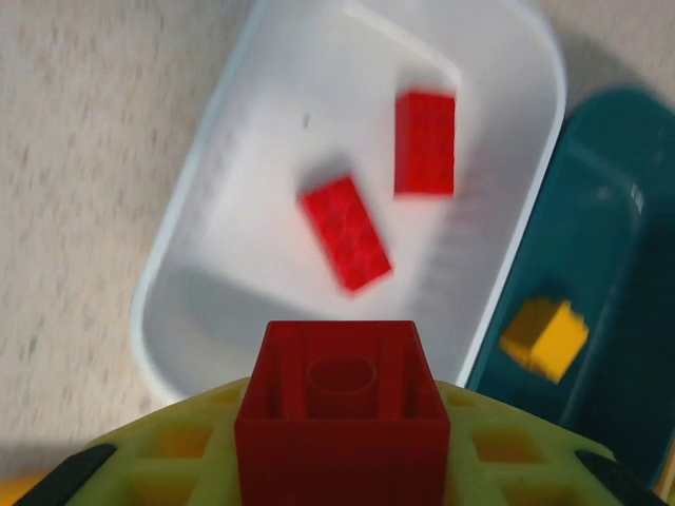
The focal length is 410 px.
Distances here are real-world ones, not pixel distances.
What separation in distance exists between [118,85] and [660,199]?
37.0 cm

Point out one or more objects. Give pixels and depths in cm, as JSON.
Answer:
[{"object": "red brick", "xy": [342, 406], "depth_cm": 6.8}, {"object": "white tray", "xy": [243, 279], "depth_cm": 23.4}]

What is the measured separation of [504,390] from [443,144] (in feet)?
0.591

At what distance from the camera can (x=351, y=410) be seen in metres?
0.068

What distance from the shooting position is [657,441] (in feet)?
0.856

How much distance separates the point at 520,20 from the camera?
21.2 centimetres

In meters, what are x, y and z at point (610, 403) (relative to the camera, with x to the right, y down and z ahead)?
(0.197, 0.109, 0.293)

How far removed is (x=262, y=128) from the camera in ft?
0.760

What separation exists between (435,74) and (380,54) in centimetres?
3.8

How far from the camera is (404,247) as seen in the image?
26.3 cm

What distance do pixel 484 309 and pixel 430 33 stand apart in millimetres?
163

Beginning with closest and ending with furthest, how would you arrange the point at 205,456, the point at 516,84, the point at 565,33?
the point at 205,456
the point at 516,84
the point at 565,33

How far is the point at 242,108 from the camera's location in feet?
0.742

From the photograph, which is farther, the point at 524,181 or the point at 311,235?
the point at 311,235

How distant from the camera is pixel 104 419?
0.719 feet

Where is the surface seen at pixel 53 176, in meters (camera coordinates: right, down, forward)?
(-0.144, -0.038, 0.206)

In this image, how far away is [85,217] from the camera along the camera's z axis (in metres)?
0.211

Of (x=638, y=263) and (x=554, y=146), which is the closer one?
(x=554, y=146)
